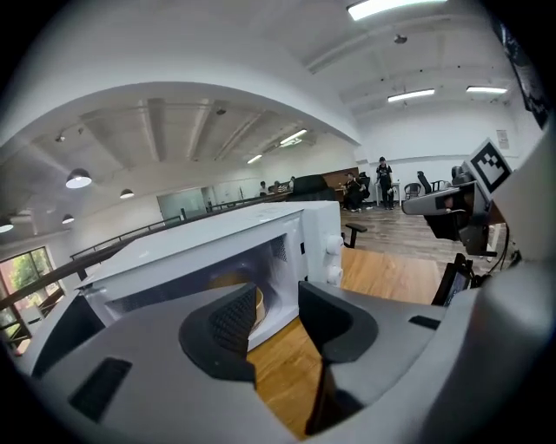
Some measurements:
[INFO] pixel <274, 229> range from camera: 19 centimetres
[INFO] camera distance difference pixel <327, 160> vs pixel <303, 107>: 294 centimetres
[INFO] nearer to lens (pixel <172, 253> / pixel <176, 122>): Pixel <172, 253>
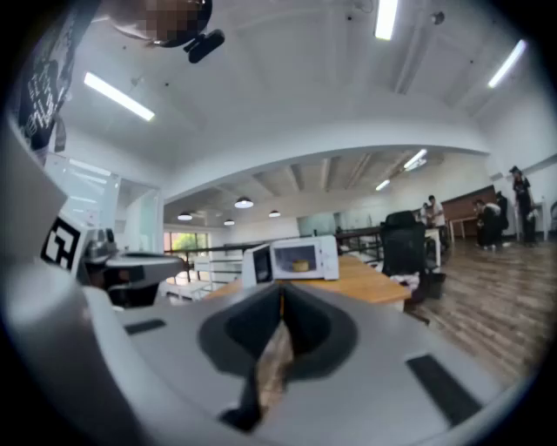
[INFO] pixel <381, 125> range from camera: 152 centimetres
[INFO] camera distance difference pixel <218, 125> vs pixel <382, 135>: 80 centimetres
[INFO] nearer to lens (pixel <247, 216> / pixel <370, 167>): Pixel <370, 167>
